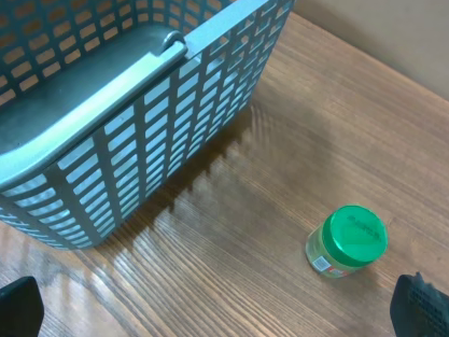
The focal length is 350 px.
- Could you tell me how long the jar is in the real world? Round it.
- approx. 4 in
- Looking at this photo, what's the depth of the grey basket? Round it.
- approx. 20 in
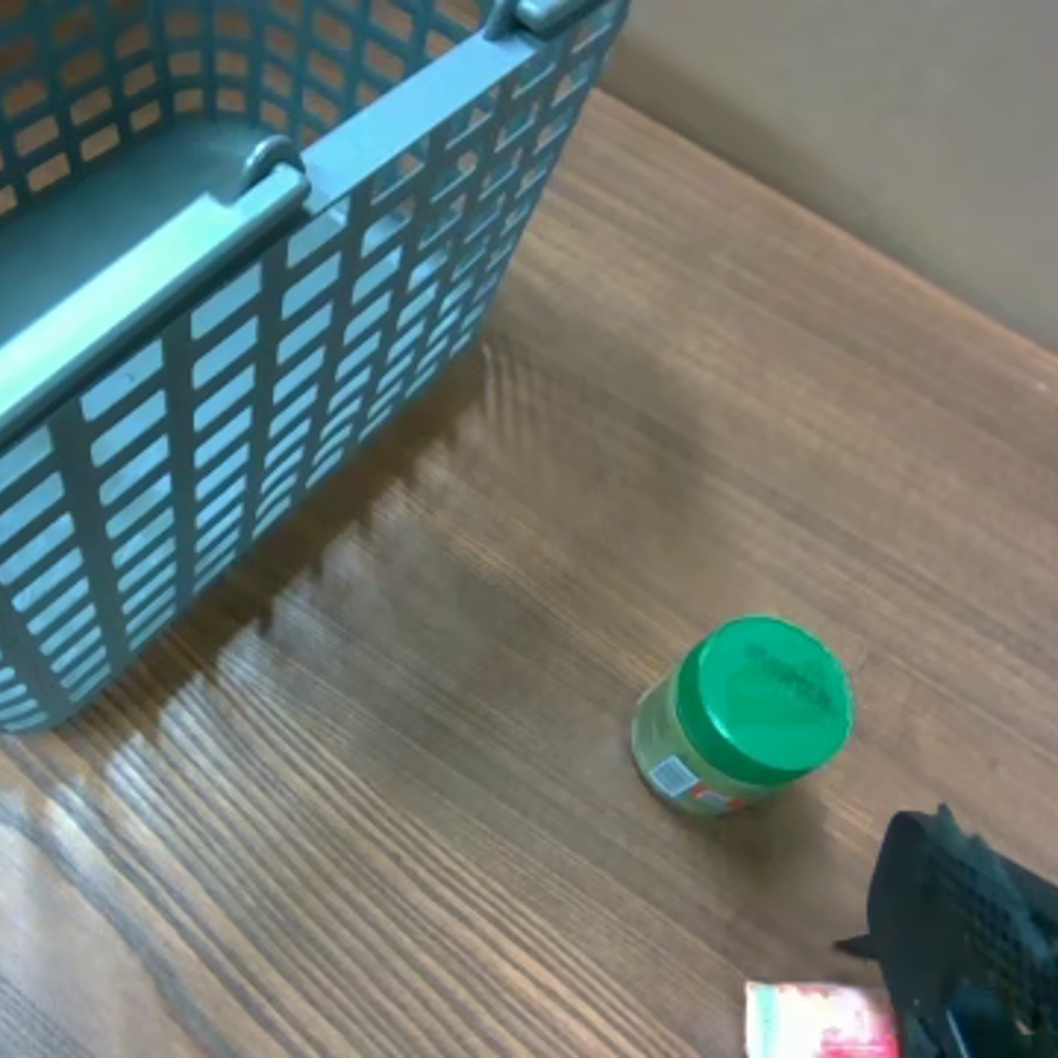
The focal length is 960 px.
- Looking at this photo, what's the depth of the jar? Round it.
- approx. 15 in
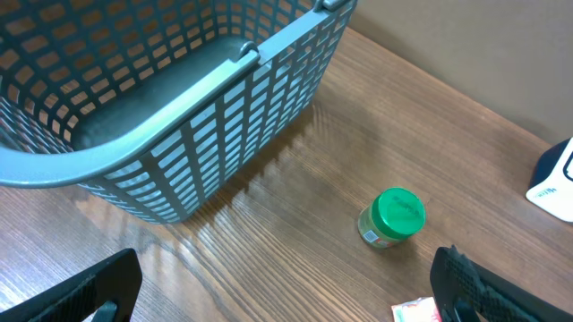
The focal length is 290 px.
- Looking at this photo, what's the depth of the jar? Round it.
- approx. 15 in
